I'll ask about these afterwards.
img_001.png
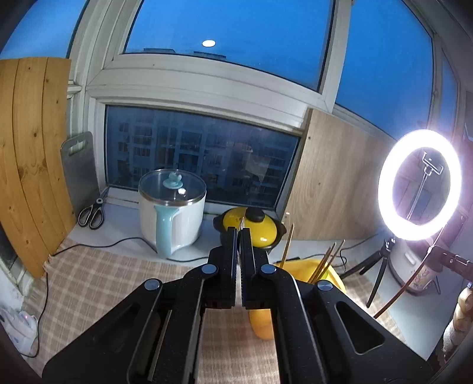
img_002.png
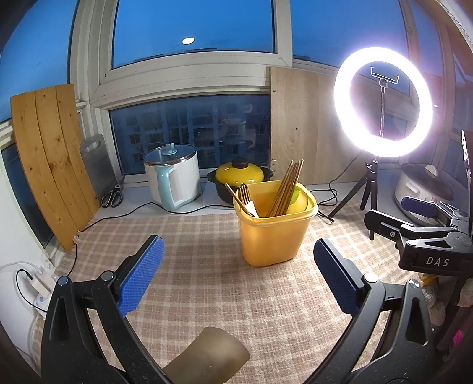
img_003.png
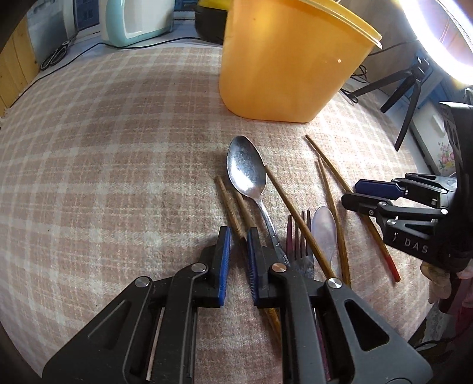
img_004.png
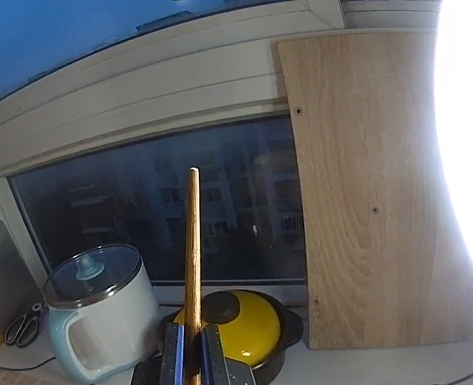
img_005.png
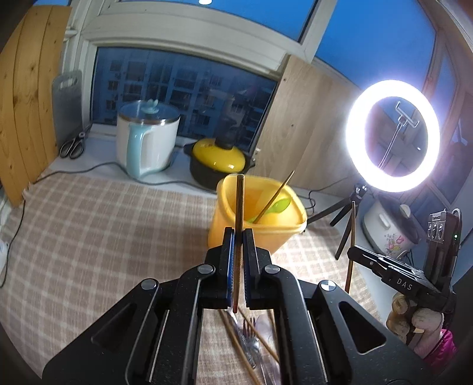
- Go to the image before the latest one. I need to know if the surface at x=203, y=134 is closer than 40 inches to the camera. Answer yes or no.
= yes
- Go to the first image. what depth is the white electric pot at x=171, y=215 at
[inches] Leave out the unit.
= 13.5
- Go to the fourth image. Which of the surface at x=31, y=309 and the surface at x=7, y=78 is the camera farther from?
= surface at x=31, y=309
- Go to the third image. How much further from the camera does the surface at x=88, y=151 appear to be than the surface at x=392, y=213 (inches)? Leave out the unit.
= 1.0
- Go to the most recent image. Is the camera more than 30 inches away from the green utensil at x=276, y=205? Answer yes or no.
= no
